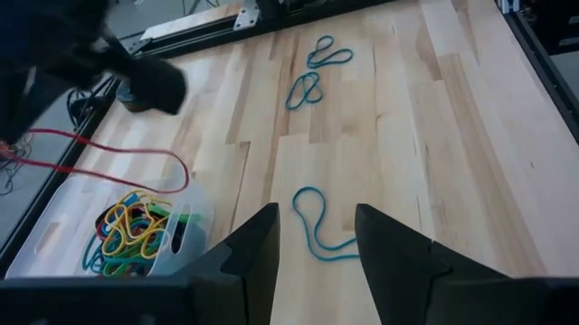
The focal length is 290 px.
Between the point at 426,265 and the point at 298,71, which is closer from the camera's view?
the point at 426,265

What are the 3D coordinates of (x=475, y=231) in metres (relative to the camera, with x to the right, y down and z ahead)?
(0.169, 0.061, 0.267)

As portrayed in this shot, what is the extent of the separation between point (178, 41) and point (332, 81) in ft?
1.418

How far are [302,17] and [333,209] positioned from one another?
405 mm

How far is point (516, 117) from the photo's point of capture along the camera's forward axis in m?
0.317

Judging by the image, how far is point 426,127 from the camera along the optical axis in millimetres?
345

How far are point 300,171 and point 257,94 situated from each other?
7.17 inches

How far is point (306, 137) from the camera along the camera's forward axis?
0.396 m

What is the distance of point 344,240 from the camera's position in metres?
0.301

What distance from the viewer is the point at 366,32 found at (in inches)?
19.02

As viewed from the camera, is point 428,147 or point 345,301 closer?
point 345,301

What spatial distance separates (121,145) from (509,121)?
582 millimetres

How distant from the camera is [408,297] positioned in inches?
2.69

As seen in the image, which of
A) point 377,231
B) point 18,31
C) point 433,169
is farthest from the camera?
point 433,169

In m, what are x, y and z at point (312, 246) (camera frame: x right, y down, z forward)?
(0.021, 0.086, 0.308)

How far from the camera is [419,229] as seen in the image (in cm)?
28.4

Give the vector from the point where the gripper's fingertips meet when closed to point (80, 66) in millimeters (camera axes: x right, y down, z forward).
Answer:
(-149, -84, 81)

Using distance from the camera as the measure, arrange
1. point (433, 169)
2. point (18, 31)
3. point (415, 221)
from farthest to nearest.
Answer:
point (433, 169), point (415, 221), point (18, 31)

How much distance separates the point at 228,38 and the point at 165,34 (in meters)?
0.216

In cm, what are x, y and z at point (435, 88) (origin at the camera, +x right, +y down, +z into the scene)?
(18.5, -10.0, 37.5)

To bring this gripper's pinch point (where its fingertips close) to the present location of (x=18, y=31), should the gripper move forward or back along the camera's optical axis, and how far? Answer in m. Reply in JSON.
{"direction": "forward", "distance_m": 0.023}

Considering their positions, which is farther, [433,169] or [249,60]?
[249,60]

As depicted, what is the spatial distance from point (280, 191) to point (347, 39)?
0.974 ft

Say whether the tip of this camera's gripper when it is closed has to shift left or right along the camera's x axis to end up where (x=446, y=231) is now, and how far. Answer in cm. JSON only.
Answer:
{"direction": "right", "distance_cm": 13.6}

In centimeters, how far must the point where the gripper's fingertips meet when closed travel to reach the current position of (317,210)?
22.3

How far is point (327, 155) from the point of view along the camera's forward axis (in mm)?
368

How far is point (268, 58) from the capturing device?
20.96 inches
